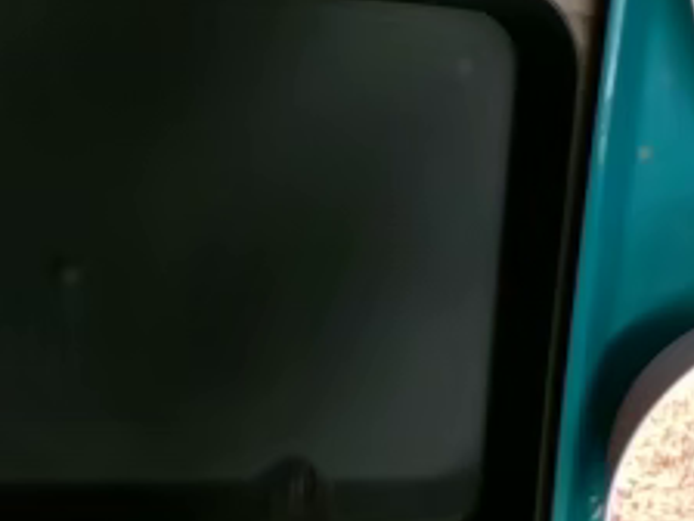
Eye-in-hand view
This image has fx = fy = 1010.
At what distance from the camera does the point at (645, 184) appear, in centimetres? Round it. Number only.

30

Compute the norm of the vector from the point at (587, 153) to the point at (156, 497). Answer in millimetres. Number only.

164

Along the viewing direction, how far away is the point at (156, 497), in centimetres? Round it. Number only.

33

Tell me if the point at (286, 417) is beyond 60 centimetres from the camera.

No

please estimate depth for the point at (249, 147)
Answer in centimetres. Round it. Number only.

30

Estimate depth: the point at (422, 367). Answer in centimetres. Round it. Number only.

32

